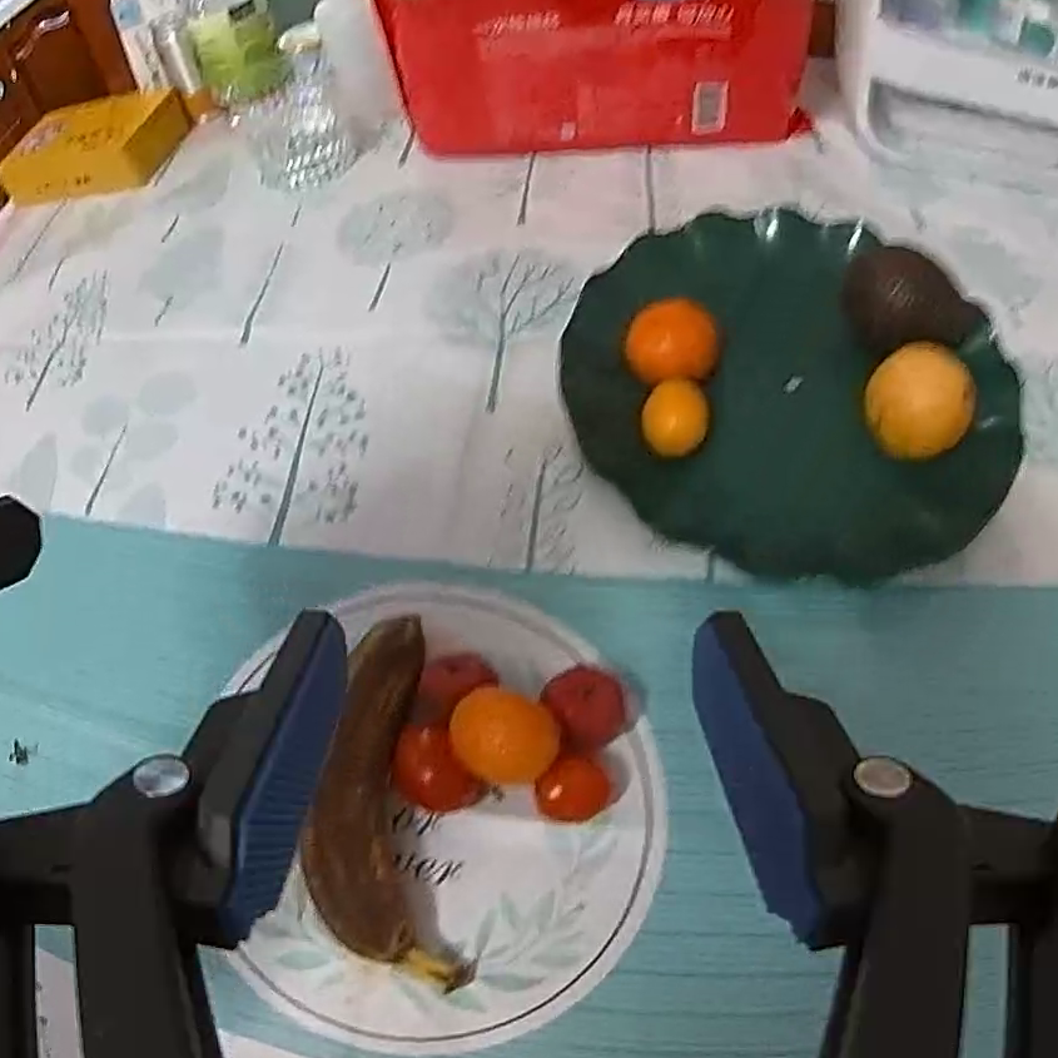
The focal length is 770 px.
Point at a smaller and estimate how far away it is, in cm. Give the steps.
Location: (676, 418)
Endpoints: (674, 378), (674, 458)
Size in pixels = 458 - 378 = 80 px
Actual size ≈ 3.7 cm
Depth = focal length · actual size / size in pixels = 770 · 3.7 / 80 = 35.6 cm
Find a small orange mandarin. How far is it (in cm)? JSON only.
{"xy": [505, 734], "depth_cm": 25.0}
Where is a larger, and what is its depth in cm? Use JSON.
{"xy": [674, 337], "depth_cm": 36.1}
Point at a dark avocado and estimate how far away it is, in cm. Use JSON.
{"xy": [899, 299], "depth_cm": 34.4}
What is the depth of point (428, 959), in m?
0.23
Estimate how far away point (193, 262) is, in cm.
50.9
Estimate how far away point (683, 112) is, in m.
0.49
